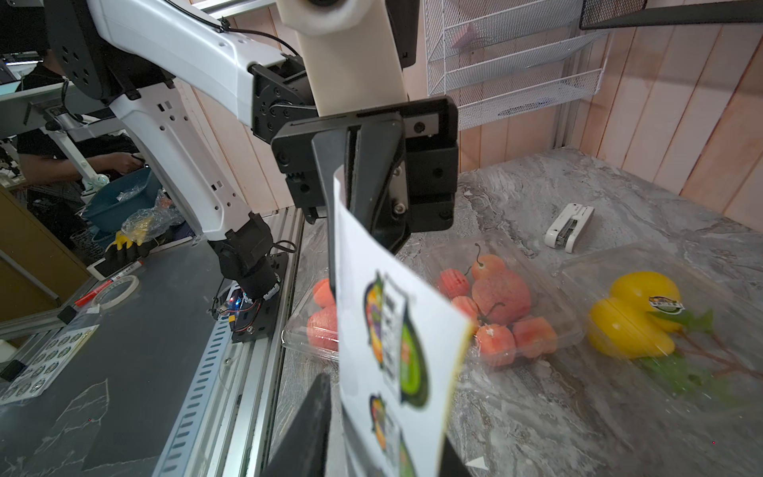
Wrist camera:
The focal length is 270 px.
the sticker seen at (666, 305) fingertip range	342 millimeters.
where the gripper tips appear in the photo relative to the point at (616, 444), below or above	Above.
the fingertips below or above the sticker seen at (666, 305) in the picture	Below.
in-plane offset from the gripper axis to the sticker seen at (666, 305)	296 millimeters right and 88 millimeters down.
